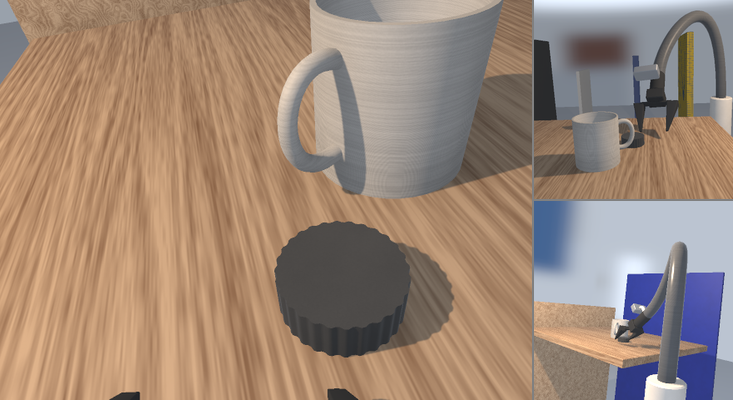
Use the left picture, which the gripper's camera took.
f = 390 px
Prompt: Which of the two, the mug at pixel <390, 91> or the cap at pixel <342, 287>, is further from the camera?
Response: The mug

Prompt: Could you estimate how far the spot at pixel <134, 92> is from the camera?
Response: Approximately 36.7cm

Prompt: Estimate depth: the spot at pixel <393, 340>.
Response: Approximately 16.0cm

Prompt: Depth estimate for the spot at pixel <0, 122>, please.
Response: Approximately 35.3cm

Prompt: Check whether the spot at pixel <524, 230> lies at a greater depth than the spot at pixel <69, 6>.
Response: No

